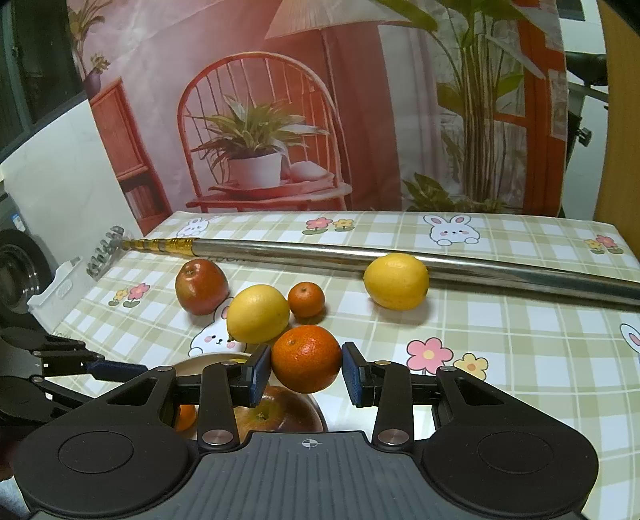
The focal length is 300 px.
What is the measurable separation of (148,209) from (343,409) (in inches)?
34.84

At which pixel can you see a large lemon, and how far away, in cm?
[258, 314], 26.2 cm

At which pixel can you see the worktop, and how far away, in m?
(520, 344), 0.214 m

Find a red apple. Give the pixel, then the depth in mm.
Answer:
(202,286), 318 mm

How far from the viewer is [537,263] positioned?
0.282 m

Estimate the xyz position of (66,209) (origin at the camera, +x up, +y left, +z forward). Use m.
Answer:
(0.345, 1.177, 1.078)

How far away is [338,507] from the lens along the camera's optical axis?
0.127ft

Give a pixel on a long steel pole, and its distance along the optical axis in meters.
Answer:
(320, 252), 0.348 meters

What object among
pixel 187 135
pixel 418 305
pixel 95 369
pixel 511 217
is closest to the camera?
pixel 95 369

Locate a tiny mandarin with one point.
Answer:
(306,299)

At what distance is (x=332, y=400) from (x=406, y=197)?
0.520 metres

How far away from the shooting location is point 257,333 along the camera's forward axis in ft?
0.868

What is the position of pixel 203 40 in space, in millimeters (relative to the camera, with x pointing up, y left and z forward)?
(530, 230, 475)

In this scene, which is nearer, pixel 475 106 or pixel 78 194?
pixel 475 106

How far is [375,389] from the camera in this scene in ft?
0.316

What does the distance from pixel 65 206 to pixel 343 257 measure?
146.4cm

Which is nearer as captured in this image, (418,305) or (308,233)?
(418,305)

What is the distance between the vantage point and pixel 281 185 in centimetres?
68.8

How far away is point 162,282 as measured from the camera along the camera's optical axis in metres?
0.422

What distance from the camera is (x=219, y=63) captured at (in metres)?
0.509

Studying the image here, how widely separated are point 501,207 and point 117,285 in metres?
0.777

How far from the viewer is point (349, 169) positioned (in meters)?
0.621
